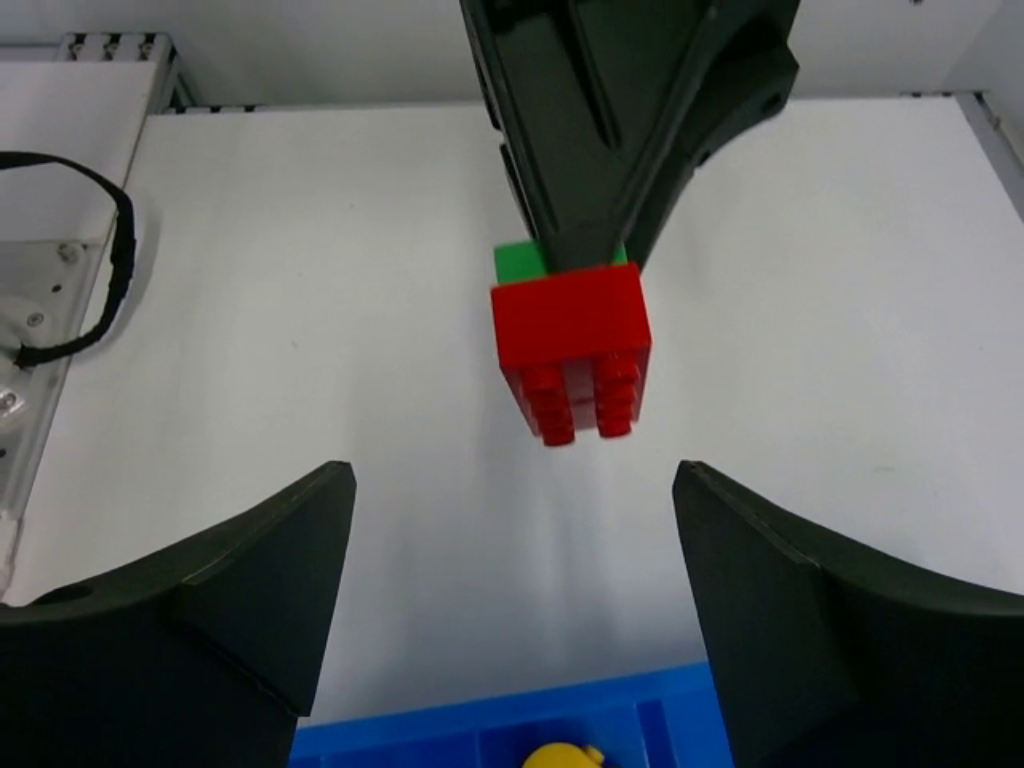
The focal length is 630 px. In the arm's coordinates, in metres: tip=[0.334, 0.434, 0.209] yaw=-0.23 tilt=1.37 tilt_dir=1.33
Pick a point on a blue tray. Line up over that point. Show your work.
Blue tray: at (660, 719)
Spot straight below the gripper: (498, 630)
Gap right in the picture ~ 0.078 m
Gap up in the picture ~ -0.044 m
Picture right, in the arm's axes = (cos(yaw), sin(yaw)) = (cos(-0.23), sin(-0.23)) = (0.974, -0.228)
Picture up, in the arm's axes = (-sin(yaw), cos(yaw)) = (0.228, 0.974)
Move = gap right * picture right + gap up * picture up = 0.078 * (0.974, -0.228) + (-0.044) * (0.228, 0.974) = (0.066, -0.061) m
Target = tip + move = (0.334, 0.434) + (0.066, -0.061) = (0.400, 0.373) m
Length of the move = sqrt(0.066**2 + (-0.061)**2) = 0.090 m
Lined up already (within 0.02 m)? 0.090 >= 0.02, so no
